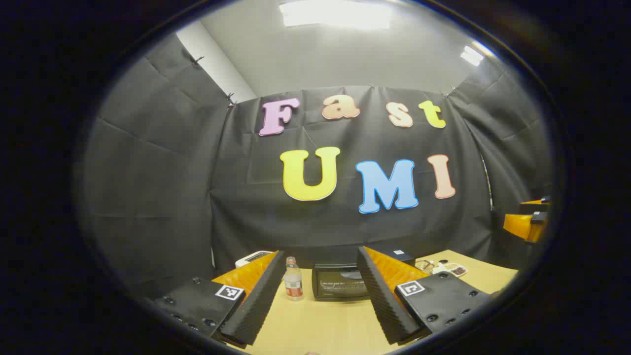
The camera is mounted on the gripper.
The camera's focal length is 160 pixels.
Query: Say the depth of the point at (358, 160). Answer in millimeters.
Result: roughly 893 millimeters
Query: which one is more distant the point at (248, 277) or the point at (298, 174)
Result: the point at (298, 174)
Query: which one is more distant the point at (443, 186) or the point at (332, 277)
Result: the point at (443, 186)
